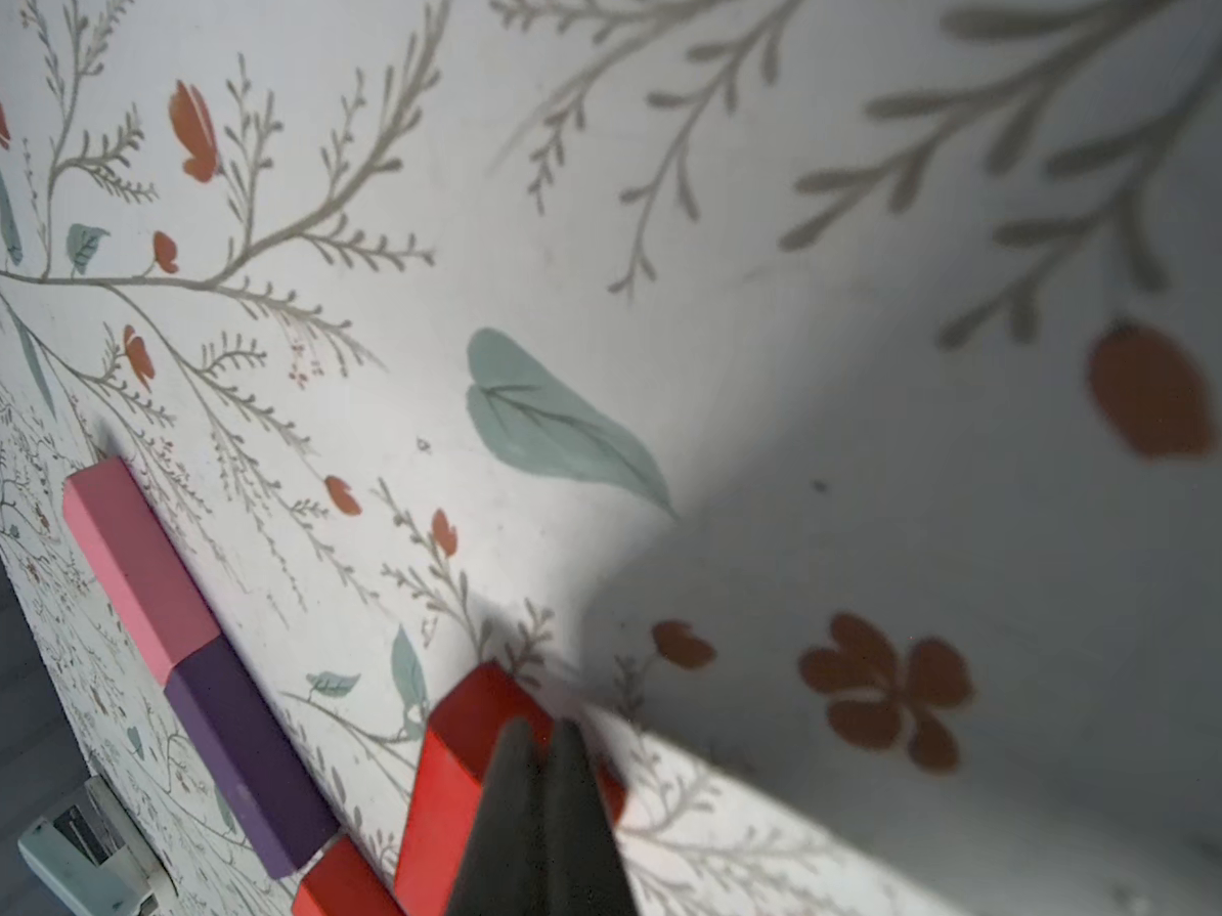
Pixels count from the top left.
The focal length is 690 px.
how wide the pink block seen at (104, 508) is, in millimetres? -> Around 23 mm
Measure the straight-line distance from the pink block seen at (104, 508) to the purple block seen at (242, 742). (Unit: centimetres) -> Around 7.3 cm
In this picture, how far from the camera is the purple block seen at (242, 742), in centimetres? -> Around 18.8 cm
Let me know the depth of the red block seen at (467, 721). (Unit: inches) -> Around 4.2 in
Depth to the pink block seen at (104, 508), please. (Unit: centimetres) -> Around 19.9 cm
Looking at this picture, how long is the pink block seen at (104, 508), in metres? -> Around 0.059 m
